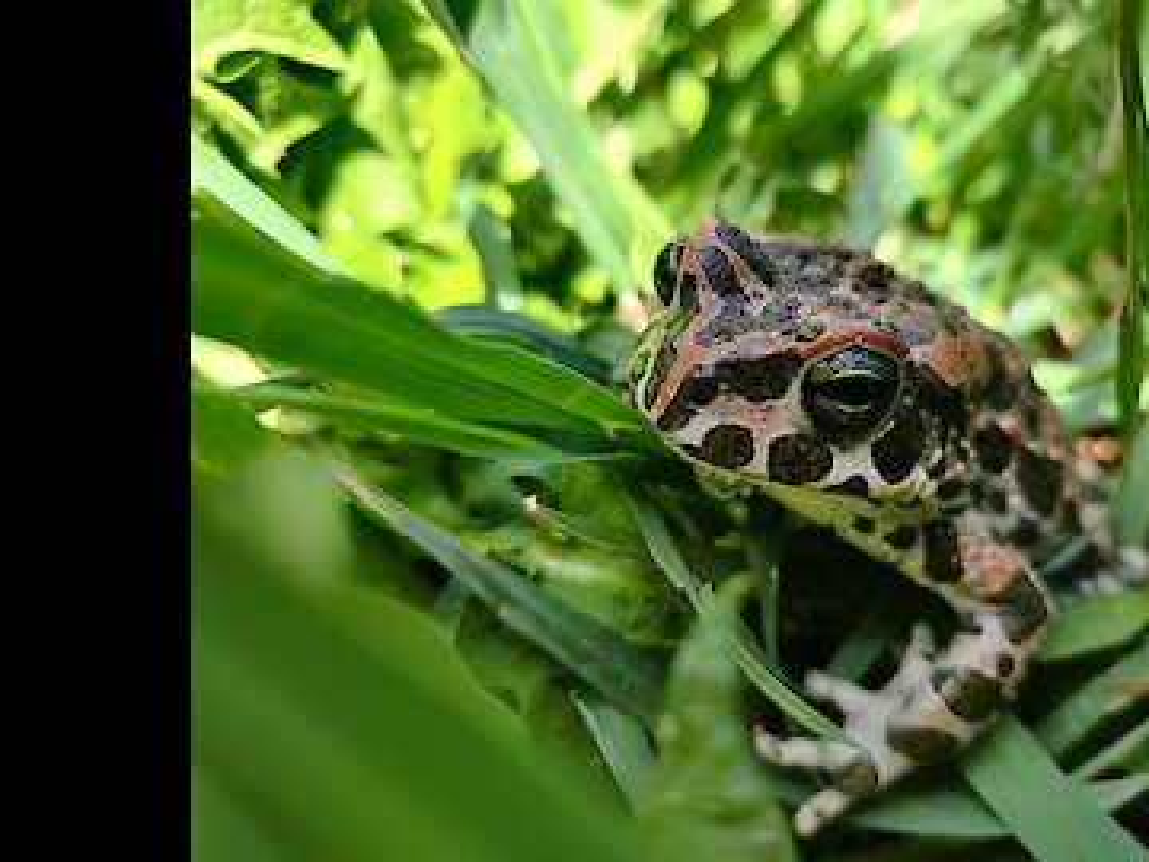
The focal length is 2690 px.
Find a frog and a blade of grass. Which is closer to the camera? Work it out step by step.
Frog: at (879, 470), depth: about 20.3 cm
Blade of grass: at (384, 343), depth: about 16.4 cm
Compare the depths: 16.4 < 20.3
Answer: blade of grass
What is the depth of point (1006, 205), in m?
0.26
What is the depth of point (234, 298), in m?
0.15
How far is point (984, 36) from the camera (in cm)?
25.6
